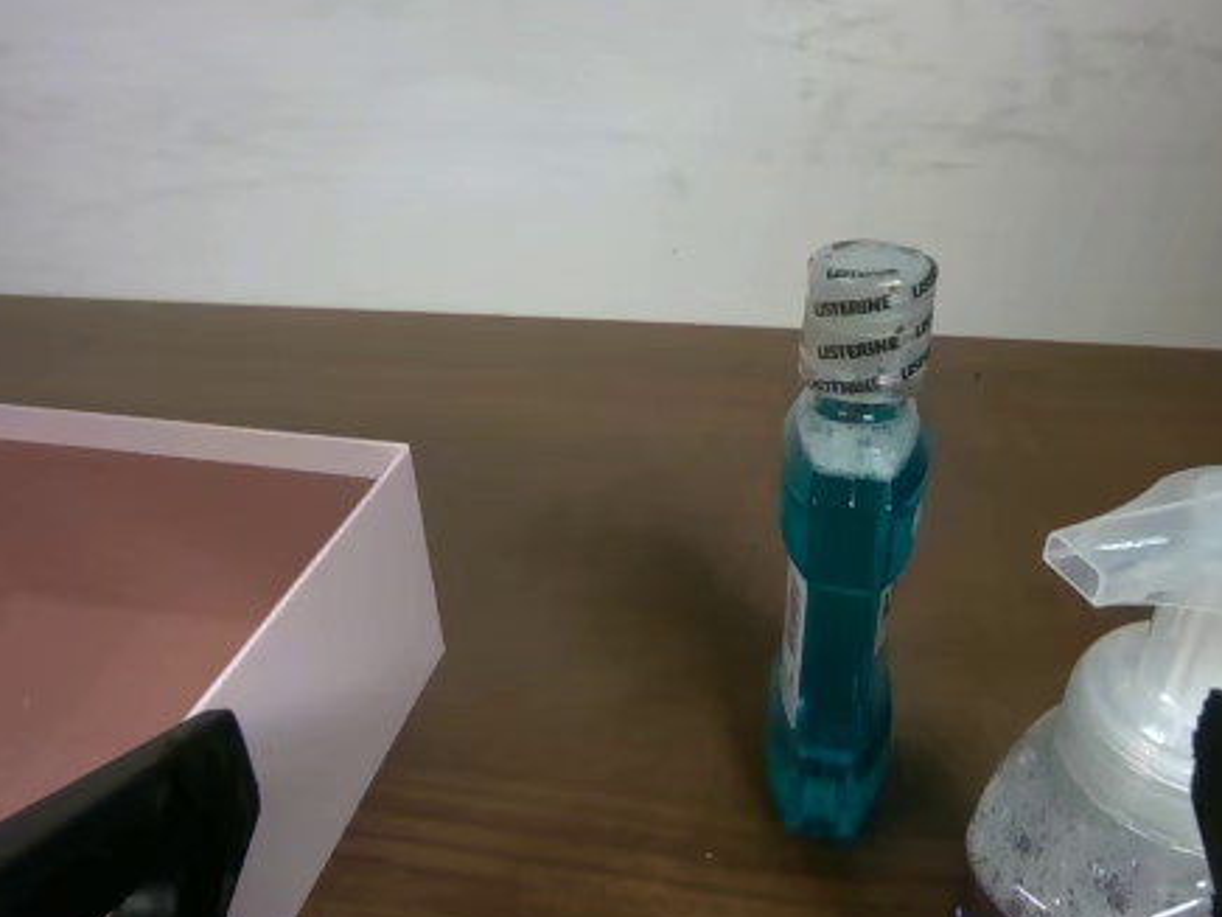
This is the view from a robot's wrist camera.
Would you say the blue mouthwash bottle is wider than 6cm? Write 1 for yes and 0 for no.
0

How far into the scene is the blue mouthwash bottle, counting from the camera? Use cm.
21.6cm

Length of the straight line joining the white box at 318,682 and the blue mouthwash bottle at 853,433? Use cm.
16.5cm

